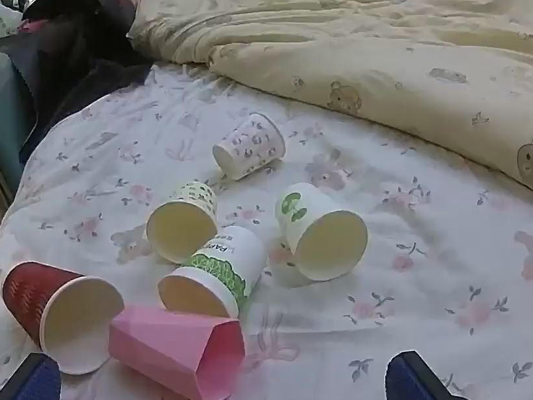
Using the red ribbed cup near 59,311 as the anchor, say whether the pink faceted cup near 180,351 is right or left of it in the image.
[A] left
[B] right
B
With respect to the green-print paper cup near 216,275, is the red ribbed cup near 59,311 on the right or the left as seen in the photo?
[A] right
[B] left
B
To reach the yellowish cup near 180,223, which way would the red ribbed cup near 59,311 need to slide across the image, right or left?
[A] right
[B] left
A
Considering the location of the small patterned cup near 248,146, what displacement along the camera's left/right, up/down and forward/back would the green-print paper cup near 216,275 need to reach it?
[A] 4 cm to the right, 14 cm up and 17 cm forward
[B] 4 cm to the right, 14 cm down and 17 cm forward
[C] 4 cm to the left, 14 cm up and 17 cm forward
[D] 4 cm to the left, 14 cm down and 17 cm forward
A
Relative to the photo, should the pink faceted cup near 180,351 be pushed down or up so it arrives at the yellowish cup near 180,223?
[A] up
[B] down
A
